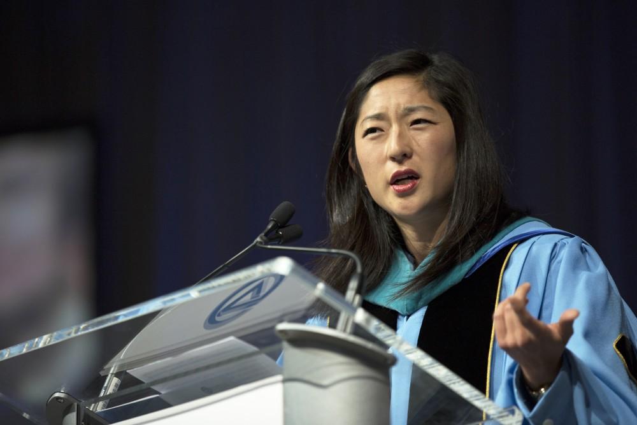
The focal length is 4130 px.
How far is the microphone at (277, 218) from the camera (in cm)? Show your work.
Opposite edges: (289, 201), (265, 236)
Physical size across the line of sight ≈ 4.5 cm
Size in pixels = √((289 - 265)² + (236 - 201)²) = 42 px
Distance from the camera = focal length × physical size / size in pixels = 4130 × 4.5 / 42 = 442.5 cm
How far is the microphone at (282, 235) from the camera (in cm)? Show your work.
Opposite edges: (266, 240), (302, 230)
Physical size across the line of sight ≈ 4.0 cm
Size in pixels = √((302 - 266)² + (240 - 230)²) = 37 px
Distance from the camera = focal length × physical size / size in pixels = 4130 × 4.0 / 37 = 446.5 cm
